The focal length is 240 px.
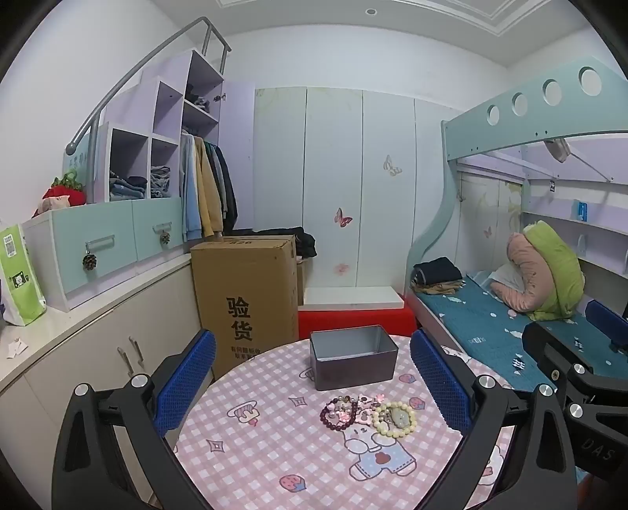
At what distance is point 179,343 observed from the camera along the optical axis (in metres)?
0.891

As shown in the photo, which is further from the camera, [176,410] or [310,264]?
[310,264]

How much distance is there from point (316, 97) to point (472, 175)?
1.327m

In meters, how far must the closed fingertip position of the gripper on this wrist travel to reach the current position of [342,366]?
0.273

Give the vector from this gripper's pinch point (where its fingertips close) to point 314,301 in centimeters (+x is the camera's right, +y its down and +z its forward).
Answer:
(-0.3, 20.6, 140.7)

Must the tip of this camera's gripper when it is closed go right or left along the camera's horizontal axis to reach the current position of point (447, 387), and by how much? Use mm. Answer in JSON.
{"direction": "right", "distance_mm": 48}

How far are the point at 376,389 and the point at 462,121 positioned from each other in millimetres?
1622

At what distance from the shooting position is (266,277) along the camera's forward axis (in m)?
0.995

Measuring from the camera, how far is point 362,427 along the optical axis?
0.292 m

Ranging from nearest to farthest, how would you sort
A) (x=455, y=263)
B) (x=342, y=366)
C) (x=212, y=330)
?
(x=342, y=366) → (x=212, y=330) → (x=455, y=263)

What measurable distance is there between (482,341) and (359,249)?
1.047 meters

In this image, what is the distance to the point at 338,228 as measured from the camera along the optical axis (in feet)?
5.515

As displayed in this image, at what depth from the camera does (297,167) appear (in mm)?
1578

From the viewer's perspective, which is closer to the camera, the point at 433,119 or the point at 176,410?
the point at 176,410

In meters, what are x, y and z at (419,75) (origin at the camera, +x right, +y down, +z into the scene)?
(0.826, -1.488, 1.360)

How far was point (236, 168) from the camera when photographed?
1.504 meters

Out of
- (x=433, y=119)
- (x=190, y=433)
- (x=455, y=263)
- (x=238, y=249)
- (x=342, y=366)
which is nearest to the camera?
(x=190, y=433)

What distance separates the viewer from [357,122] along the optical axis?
4.887 feet

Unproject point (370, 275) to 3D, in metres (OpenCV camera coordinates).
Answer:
(0.404, 0.094, 1.763)

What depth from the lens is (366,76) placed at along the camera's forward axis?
1391 millimetres

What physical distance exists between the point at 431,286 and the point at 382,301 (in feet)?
1.145

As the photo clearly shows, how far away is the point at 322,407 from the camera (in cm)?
33.8

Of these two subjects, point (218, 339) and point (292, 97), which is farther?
point (292, 97)

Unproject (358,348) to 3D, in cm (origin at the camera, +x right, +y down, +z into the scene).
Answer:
(8.7, 17.5, 47.2)

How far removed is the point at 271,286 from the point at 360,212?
92.7 cm

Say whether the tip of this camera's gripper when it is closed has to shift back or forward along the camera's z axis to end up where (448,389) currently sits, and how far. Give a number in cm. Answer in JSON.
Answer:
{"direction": "back", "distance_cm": 6.2}

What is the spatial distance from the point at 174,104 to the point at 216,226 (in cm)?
74.4
